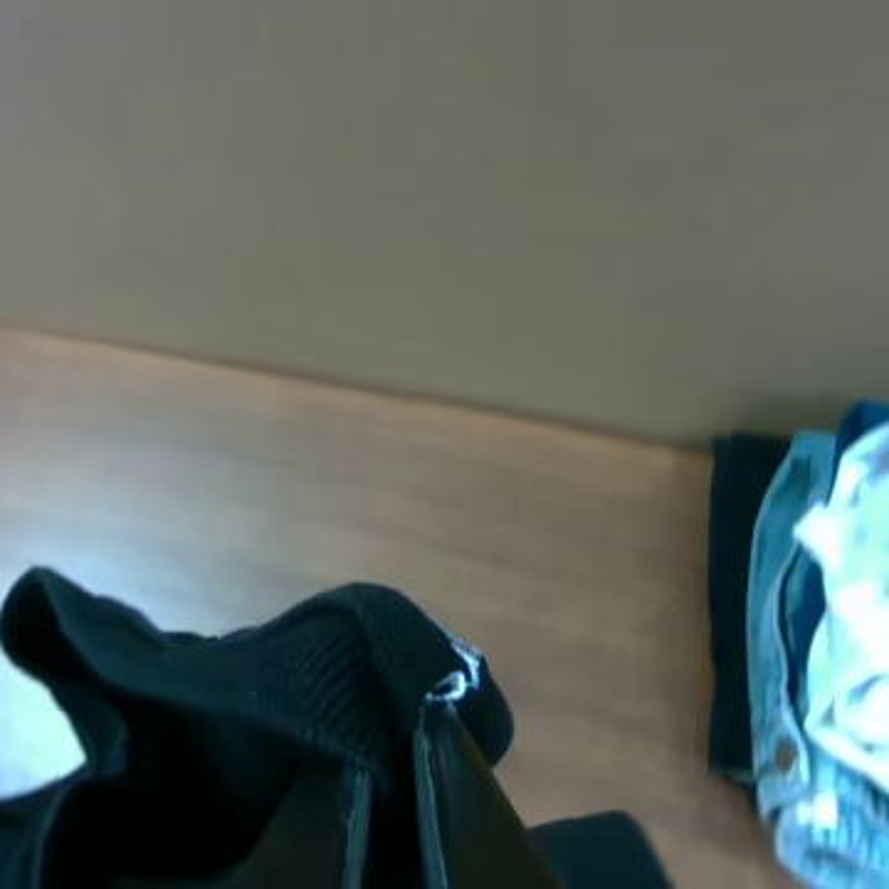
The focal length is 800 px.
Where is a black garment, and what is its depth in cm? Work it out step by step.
Pixel: (747, 455)
Opposite edges: (722, 774), (752, 435)
Span in pixels = sqrt((752 - 722)**2 + (774 - 435)**2) = 340 px
True span ~ 24.2 cm
Depth = focal length * true span / span in pixels = 800 * 24.2 / 340 = 56.9 cm
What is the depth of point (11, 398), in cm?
76.2
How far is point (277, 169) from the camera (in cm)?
53.1
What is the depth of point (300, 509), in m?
0.648
